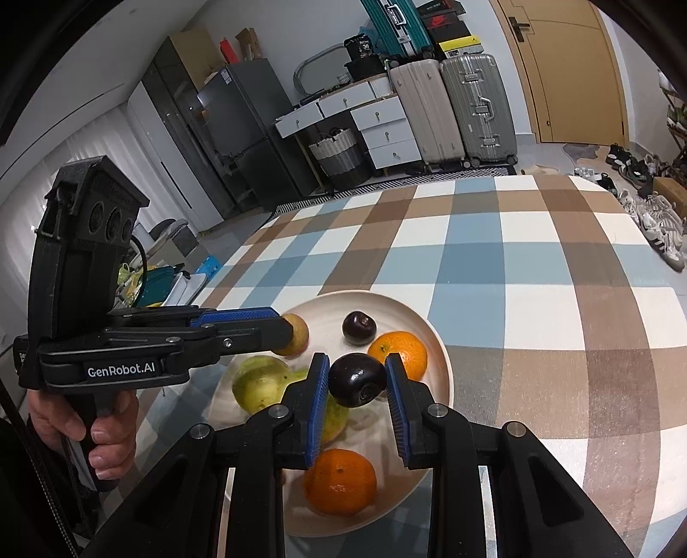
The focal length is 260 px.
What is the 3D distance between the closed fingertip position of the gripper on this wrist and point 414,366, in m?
0.044

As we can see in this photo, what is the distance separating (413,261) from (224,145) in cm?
242.2

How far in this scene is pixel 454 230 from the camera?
0.284 metres

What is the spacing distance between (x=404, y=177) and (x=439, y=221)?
152.1 cm

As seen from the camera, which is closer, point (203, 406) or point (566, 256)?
point (566, 256)

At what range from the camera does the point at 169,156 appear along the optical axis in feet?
7.341

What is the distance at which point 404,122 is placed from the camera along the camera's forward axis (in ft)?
4.474

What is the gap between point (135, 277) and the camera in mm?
743

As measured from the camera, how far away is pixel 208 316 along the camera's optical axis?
15.6cm

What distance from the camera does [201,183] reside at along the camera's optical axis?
247.2 centimetres

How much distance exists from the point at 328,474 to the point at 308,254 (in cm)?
30.9

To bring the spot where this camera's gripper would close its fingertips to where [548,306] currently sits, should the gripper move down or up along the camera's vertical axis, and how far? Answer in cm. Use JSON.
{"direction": "up", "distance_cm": 3.0}

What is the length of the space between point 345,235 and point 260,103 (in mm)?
2025

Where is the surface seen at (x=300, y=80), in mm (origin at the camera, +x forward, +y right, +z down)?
(1626, -468, -1830)

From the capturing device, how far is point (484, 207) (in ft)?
0.972

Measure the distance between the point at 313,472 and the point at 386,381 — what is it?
6.9 centimetres

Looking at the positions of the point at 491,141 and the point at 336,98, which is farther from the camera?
the point at 336,98

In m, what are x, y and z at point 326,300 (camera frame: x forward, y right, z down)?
(0.241, -0.027, 0.002)

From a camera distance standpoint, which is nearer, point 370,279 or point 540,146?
point 370,279

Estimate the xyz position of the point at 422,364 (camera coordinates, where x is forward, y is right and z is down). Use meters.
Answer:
(0.158, 0.042, 0.042)

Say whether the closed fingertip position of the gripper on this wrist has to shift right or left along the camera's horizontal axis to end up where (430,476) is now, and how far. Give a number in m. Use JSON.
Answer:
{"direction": "right", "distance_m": 0.042}

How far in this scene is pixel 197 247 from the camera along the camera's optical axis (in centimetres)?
166.1

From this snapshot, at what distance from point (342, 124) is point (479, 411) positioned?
218.0 cm

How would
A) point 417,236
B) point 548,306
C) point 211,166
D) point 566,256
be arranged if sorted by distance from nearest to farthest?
point 548,306, point 566,256, point 417,236, point 211,166

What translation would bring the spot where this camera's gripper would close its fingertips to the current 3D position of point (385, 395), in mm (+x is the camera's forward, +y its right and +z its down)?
(42, 19, 30)

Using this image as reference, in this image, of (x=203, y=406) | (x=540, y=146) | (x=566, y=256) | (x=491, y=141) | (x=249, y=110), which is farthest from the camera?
(x=249, y=110)

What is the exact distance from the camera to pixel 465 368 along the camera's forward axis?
168 millimetres
